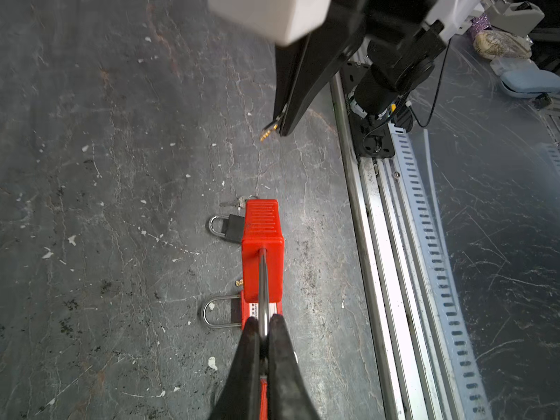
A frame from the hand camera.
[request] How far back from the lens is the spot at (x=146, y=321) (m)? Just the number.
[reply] 0.24
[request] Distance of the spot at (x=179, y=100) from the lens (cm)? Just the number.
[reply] 34
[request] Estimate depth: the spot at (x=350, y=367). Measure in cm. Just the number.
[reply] 29
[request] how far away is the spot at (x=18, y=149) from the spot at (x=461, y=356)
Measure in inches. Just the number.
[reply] 24
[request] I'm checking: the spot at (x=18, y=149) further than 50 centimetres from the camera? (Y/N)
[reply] N
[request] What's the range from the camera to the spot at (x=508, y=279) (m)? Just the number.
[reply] 0.39
